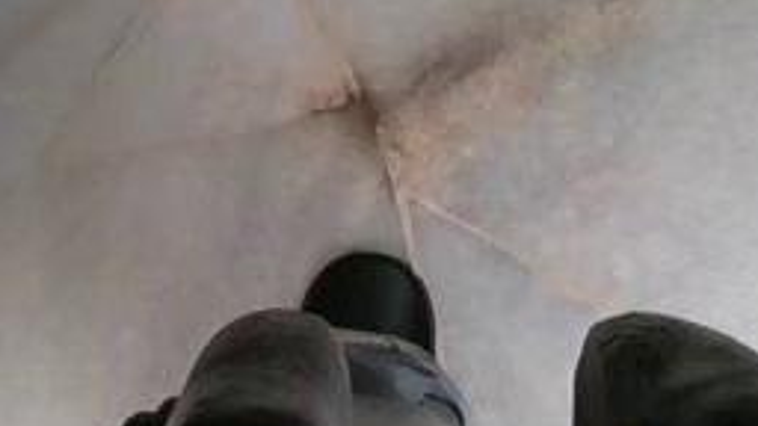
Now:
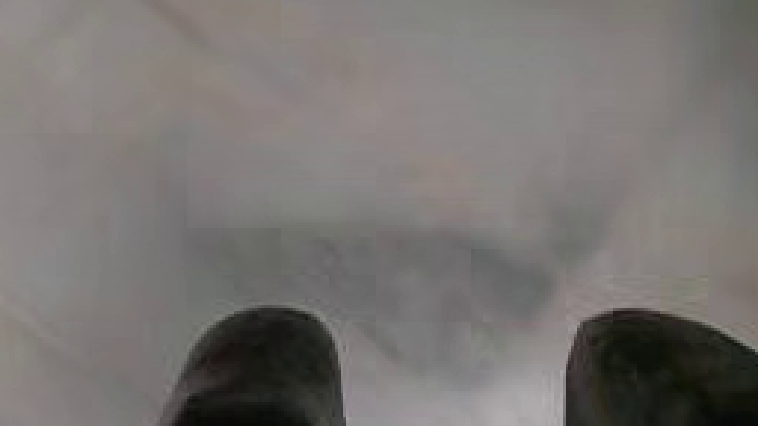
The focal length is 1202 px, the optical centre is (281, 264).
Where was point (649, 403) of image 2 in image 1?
on the gripper
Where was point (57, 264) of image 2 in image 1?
out of view
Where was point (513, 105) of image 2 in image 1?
out of view
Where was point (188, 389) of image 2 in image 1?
on the gripper
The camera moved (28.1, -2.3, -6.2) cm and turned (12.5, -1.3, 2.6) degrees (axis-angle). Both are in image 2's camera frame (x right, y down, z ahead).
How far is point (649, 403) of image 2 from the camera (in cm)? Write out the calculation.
In image 1: it moves with the camera, so can't triangulate
Estimated depth ≈ 7.9 cm
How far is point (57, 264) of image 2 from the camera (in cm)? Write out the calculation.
In image 1: out of view, so can't triangulate
Estimated depth ≈ 67.5 cm
